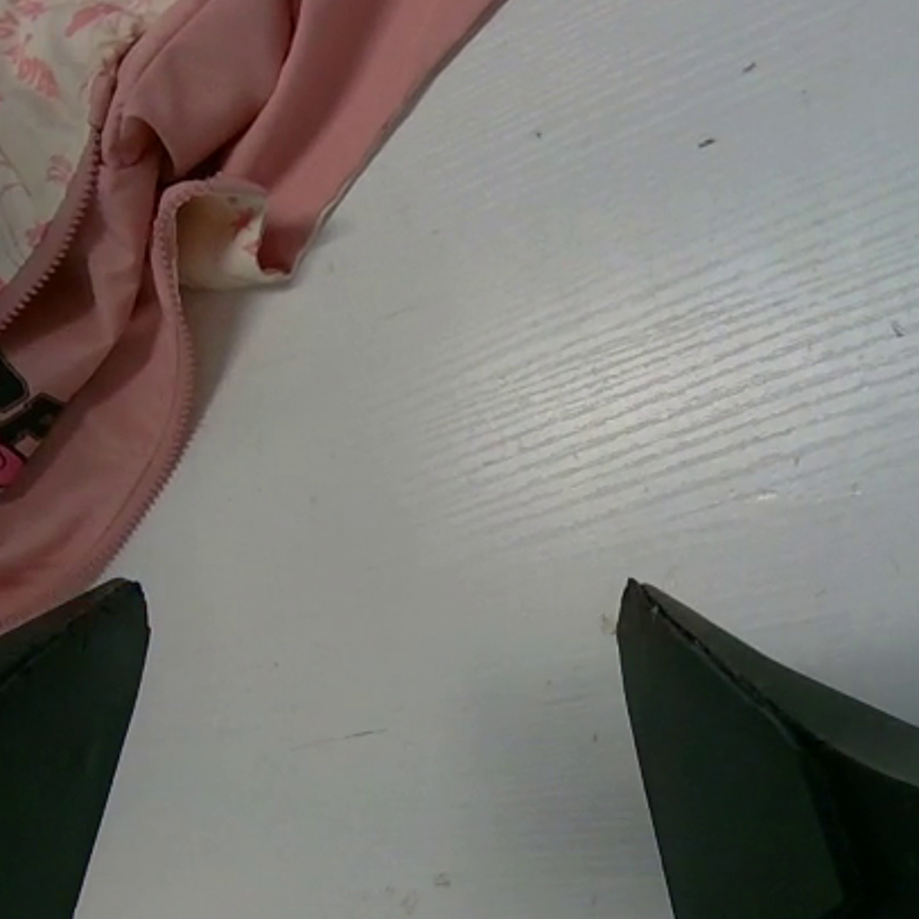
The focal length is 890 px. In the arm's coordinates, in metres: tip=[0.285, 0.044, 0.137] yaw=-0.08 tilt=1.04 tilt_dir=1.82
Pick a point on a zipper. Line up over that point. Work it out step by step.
Zipper: pixel (34, 290)
Going straight down, the gripper lands at: (602, 587)
Gap right in the image ≈ -0.196 m
Gap up in the image ≈ 0.106 m
Image right, in the arm's axes = (cos(yaw), sin(yaw)) = (cos(-0.08), sin(-0.08)) = (0.997, -0.080)
Image up, in the arm's axes = (-sin(yaw), cos(yaw)) = (0.080, 0.997)
Move = gap right × image right + gap up × image up = -0.196 × (0.997, -0.080) + 0.106 × (0.080, 0.997) = (-0.187, 0.121) m
New position = tip + move = (0.285, 0.044) + (-0.187, 0.121) = (0.098, 0.165) m
Length of the move = √((-0.187)² + 0.121²) = 0.223 m
Already lined up (within 0.02 m)? 0.223 ≥ 0.02, so no
